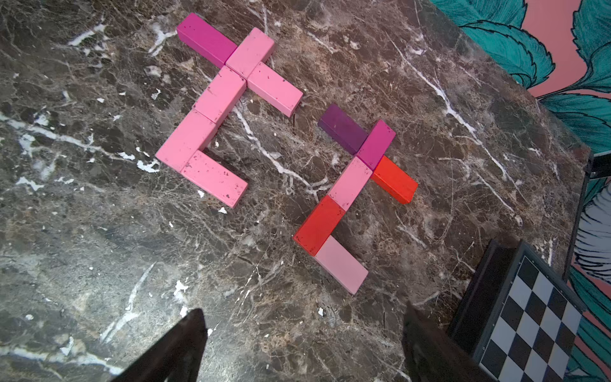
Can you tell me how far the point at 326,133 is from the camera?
275 millimetres

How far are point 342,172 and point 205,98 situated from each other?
0.561 ft

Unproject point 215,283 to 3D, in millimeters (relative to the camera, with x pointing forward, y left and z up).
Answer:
(220, 89, -83)

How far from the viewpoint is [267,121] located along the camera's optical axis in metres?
0.259

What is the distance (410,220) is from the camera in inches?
11.25

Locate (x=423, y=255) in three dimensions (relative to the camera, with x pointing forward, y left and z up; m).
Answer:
(0.282, -0.158, -0.072)

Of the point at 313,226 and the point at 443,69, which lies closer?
the point at 313,226

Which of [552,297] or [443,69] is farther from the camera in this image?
[443,69]

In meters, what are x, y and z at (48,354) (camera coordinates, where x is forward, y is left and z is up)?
(0.181, 0.216, -0.125)

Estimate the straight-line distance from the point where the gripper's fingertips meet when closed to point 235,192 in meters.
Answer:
0.156

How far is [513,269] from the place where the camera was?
0.875 ft

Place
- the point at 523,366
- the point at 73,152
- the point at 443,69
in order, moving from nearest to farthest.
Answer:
the point at 73,152 < the point at 523,366 < the point at 443,69

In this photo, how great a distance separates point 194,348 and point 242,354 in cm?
16.1

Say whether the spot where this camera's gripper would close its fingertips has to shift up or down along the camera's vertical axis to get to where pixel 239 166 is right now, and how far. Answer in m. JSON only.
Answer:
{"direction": "up", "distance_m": 0.082}

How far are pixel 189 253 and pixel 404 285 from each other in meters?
0.254

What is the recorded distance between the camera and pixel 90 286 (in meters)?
0.195

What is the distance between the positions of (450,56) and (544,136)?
21.8 centimetres

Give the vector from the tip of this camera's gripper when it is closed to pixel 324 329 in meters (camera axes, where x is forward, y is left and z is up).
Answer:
(0.143, -0.023, -0.087)

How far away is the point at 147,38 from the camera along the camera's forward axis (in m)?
0.240

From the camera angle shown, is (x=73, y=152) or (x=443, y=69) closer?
(x=73, y=152)

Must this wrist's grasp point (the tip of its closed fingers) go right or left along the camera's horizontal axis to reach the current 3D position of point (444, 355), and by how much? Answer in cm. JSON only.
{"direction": "right", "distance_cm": 4.4}

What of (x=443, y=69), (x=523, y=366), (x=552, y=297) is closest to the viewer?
(x=523, y=366)

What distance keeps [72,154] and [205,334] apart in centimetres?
23.2

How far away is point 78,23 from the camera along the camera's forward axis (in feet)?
0.740

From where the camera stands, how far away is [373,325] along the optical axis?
25.2cm

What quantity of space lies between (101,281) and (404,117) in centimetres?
39.3

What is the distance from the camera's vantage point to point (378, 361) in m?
0.247
